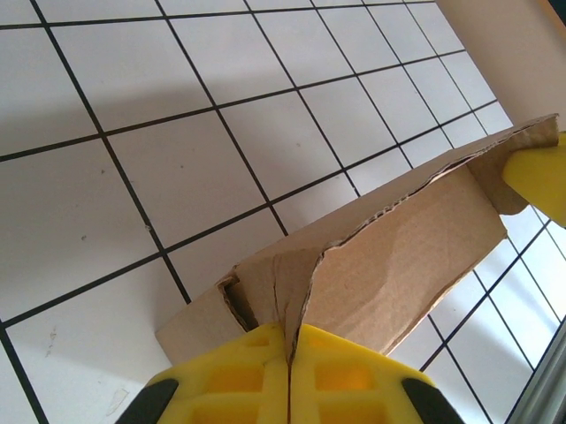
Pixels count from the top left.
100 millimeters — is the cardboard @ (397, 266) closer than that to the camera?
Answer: nope
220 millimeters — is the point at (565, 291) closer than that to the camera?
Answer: nope
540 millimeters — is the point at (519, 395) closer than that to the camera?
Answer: yep
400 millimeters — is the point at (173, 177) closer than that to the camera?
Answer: yep
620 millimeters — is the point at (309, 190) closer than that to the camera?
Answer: yep
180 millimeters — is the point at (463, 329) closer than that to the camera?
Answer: nope
